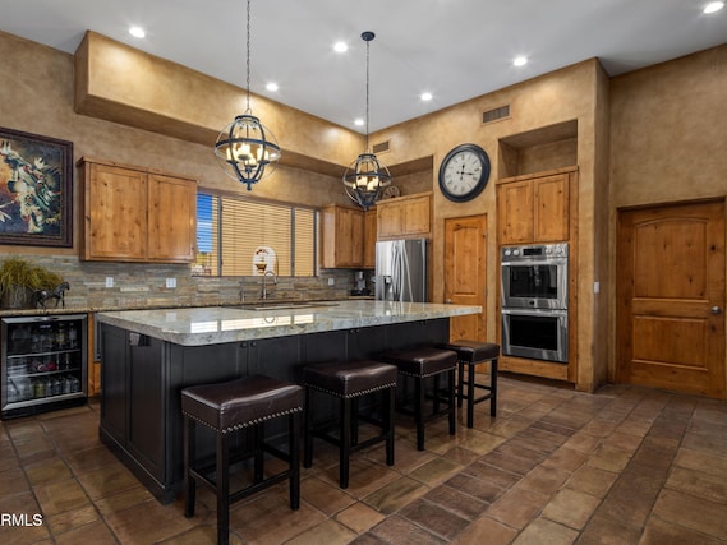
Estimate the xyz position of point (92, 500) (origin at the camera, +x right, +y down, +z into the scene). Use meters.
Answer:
(-1.44, 1.22, 2.16)

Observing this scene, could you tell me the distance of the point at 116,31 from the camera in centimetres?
387

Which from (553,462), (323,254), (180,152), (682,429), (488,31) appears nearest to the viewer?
(553,462)

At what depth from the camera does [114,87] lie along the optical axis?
402 centimetres

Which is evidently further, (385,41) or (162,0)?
(385,41)

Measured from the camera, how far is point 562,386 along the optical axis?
466 cm

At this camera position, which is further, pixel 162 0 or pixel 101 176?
pixel 101 176

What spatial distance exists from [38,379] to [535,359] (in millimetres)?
5138

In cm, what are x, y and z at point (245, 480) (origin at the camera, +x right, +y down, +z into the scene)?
(-69, 122, 240)

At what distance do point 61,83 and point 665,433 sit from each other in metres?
6.44

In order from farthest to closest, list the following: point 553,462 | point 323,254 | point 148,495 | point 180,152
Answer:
point 323,254
point 180,152
point 553,462
point 148,495

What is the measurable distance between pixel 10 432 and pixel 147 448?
1.72m

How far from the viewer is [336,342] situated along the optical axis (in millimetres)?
2979

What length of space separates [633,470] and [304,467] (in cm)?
208

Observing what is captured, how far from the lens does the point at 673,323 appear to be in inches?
178

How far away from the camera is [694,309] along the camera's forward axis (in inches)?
172

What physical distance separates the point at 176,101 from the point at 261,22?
4.49 ft

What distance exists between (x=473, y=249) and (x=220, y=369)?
3951mm

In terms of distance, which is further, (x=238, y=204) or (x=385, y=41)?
(x=238, y=204)

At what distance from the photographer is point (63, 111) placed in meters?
4.22

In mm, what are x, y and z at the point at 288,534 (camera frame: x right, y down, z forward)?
(-353, 1225, 1910)

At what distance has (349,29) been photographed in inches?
155

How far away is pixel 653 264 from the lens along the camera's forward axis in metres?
4.64
